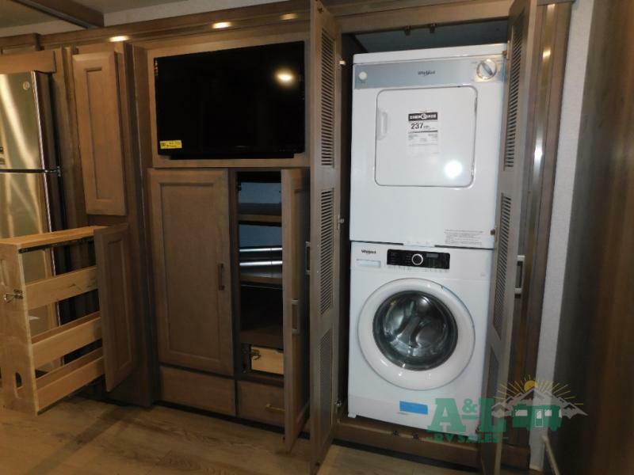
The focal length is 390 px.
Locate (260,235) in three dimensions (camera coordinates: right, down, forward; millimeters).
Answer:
(-372, -13, 2559)

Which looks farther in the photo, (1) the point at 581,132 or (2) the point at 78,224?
(2) the point at 78,224

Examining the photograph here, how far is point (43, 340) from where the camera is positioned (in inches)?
66.1

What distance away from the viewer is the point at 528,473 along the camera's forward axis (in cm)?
183

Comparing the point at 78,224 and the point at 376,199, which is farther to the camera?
the point at 78,224

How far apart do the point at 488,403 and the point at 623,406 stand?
2.00 feet

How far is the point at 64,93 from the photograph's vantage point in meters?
2.09

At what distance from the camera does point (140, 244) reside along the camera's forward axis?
212 cm

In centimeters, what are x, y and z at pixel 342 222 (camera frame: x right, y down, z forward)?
(13, -7, 190)

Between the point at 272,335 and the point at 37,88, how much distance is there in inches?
70.5

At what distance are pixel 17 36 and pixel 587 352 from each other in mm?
3256

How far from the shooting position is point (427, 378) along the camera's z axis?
6.00ft

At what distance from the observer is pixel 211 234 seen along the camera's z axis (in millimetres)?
2014

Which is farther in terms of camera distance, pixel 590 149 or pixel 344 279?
pixel 344 279

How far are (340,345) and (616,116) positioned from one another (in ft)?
4.96

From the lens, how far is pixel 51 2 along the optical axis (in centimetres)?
210

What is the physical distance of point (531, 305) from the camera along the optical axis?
1696mm

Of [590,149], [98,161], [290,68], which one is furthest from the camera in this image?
[98,161]

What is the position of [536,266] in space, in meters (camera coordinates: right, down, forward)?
(0.94, 0.12, 1.66)

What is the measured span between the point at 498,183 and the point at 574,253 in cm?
42

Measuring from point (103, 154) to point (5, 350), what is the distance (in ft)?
3.35

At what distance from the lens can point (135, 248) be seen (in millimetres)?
2117

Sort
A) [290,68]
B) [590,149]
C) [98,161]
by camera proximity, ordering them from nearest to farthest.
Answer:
[590,149] < [290,68] < [98,161]
